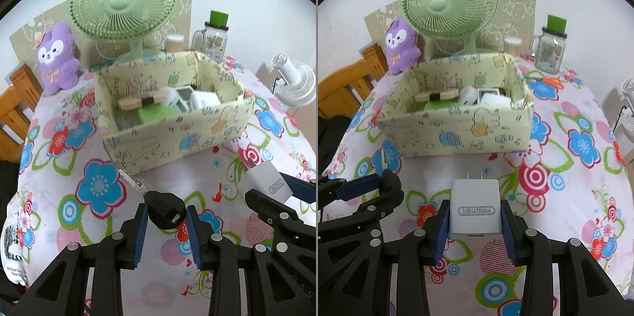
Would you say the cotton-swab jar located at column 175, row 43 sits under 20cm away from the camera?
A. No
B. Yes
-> A.
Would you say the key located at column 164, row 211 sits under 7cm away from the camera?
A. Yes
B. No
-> B.
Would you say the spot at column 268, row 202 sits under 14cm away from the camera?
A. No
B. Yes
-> B.
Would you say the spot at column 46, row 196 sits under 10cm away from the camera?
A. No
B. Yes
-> A.
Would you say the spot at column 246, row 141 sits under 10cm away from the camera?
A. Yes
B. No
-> B.
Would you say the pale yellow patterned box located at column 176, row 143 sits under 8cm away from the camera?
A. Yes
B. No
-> B.
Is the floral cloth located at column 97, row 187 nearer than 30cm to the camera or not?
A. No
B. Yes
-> B.
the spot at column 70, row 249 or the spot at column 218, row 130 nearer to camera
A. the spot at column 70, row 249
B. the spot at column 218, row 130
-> A.
